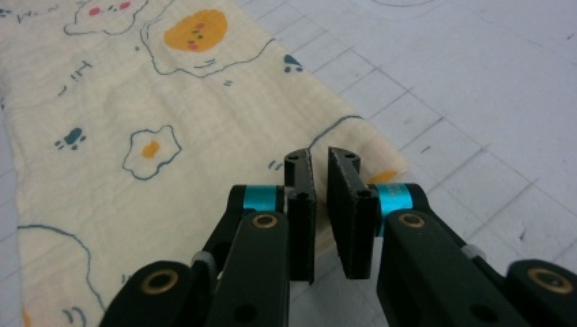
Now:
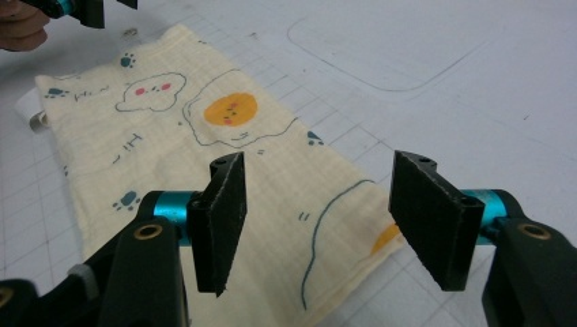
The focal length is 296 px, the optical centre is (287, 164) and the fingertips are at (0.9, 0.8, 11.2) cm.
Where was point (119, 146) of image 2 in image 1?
[65, 75]
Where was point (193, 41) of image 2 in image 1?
out of view
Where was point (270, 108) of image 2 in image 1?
[242, 27]
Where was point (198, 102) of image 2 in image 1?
[159, 23]
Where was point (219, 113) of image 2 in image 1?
[183, 36]
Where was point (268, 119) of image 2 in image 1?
[239, 41]
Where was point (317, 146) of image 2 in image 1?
[295, 74]
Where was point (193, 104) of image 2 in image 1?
[153, 25]
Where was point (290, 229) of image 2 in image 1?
[257, 177]
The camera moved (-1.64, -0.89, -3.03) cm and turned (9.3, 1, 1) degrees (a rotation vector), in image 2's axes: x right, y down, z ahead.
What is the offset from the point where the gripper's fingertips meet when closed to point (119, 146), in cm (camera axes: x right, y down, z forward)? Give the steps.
Match in image 1: (65, 75)
Lens distortion: small
Without the rotation = (65, 75) rotated by (-9.3, -1, -1) degrees = (63, 128)
Parallax in x = 63 - 119 = -56 px
Pixels from centre = 63 - 287 = -224 px
Depth = (focal length * move right - pixels from centre * move ahead) / parallax = (296 * (-1.64) - (-224) * (-3.03)) / (-56) = (-485.44 - 678.72) / (-56) = -1164.16 / (-56) = 20.8 cm
Right of the camera ≈ -12.0 cm
Down from the camera ≈ -1.2 cm
Offset = (right, down, depth) - fingertips = (-12.0, -1.2, 20.8) - (0.9, 0.8, 11.2) = (-12.9, -2.0, 9.6) cm
Would closing now pinch that exact spot? no
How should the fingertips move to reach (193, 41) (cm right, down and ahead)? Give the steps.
Match in image 1: out of view, so can't triangulate
Estimated depth ≈ 27.1 cm
Right of the camera = (x - centre x) * depth / focal length = (193 - 287) * 27.1 / 296 = -8.6 cm
Down from the camera = (y - centre y) * depth / focal length = (41 - 164) * 27.1 / 296 = -11.3 cm
Offset = (right, down, depth) - fingertips = (-8.6, -11.3, 27.1) - (0.9, 0.8, 11.2) = (-9.5, -12.1, 15.9) cm
Would closing now pinch that exact spot? no
